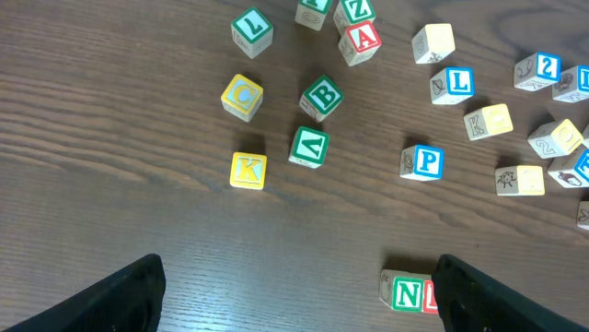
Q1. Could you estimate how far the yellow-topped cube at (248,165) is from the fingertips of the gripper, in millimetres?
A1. The fingertips are 182 millimetres from the yellow-topped cube at (248,165).

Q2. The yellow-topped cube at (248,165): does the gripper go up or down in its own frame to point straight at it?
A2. In the gripper's frame, pointing straight at the yellow-topped cube at (248,165) requires the gripper to move down.

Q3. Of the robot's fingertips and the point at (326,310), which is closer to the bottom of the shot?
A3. The point at (326,310) is closer to the bottom edge than the robot's fingertips.

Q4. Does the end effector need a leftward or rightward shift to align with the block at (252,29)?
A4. left

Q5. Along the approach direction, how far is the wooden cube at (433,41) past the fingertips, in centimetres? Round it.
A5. 26 centimetres forward.

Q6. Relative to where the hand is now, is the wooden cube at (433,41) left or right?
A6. Right for the wooden cube at (433,41).

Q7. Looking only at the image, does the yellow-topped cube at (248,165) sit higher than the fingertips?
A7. Yes.

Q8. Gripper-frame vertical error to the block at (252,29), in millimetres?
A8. The TCP, moving up or down in the end effector's frame to center on the block at (252,29), needs to go 64 millimetres up.

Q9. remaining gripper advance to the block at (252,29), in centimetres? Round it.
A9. Around 24 centimetres forward.

